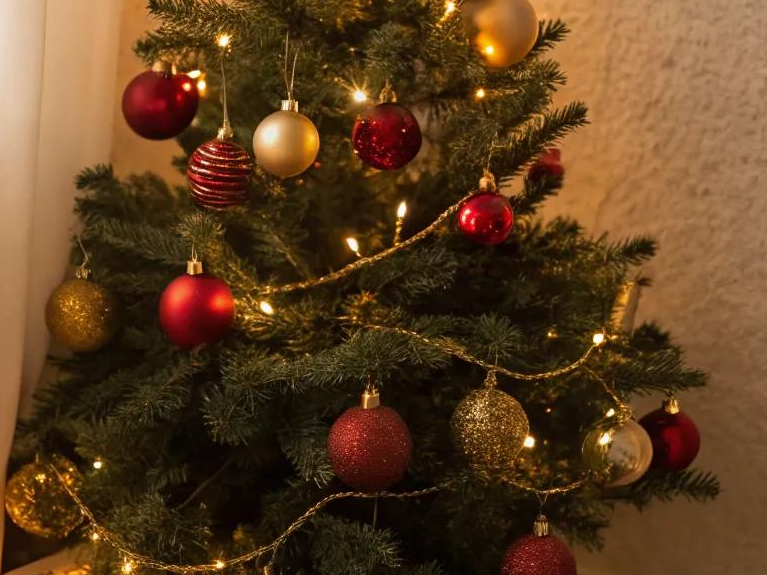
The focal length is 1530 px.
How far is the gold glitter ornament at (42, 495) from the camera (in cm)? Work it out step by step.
Opposite edges: (53, 458), (53, 542)
Real span ≈ 8.5 cm
Span in pixels = 542 − 458 = 84 px
Distance from the camera = focal length × real span ÷ span in pixels = 1530 × 8.5 ÷ 84 = 154.8 cm
